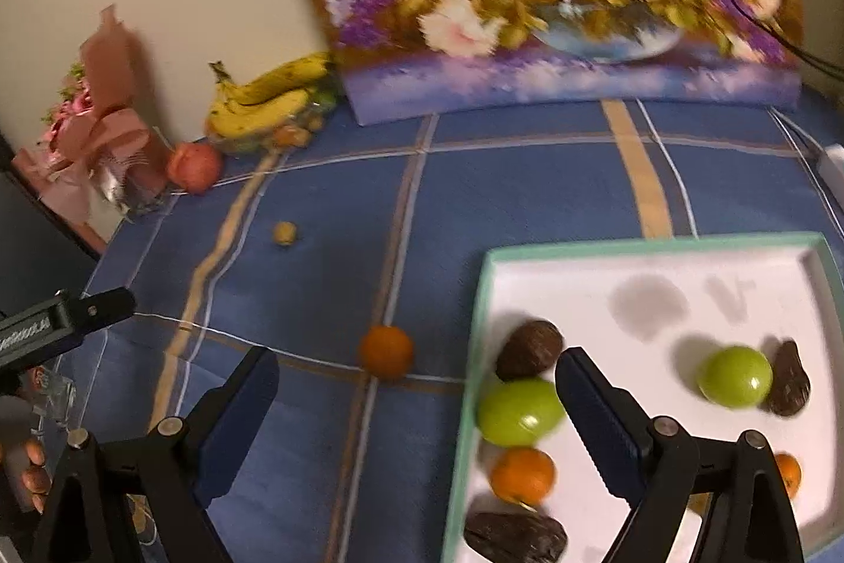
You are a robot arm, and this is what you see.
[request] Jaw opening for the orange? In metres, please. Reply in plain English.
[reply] Close to 0.036 m.
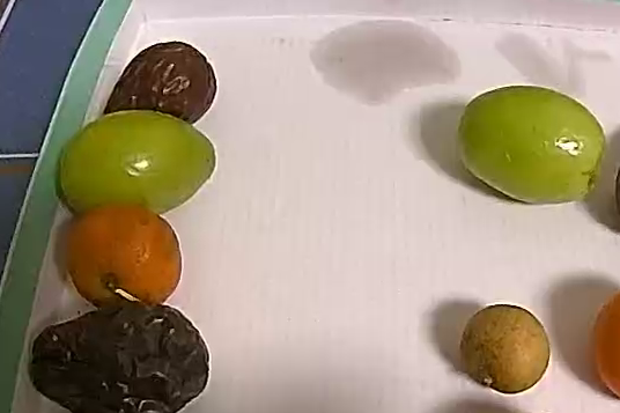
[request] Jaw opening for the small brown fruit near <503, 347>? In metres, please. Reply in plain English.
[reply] Close to 0.026 m.
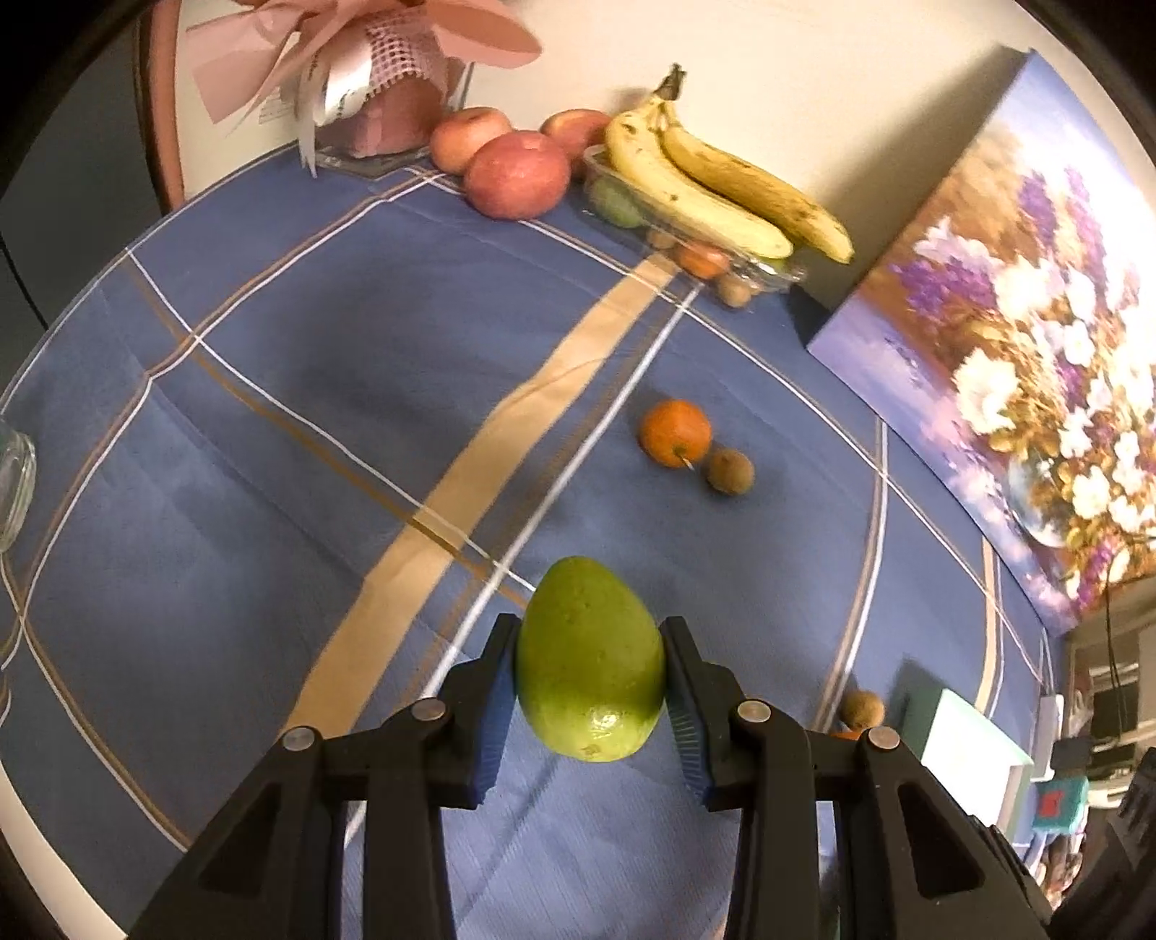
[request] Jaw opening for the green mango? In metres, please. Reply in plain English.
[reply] Close to 0.033 m.
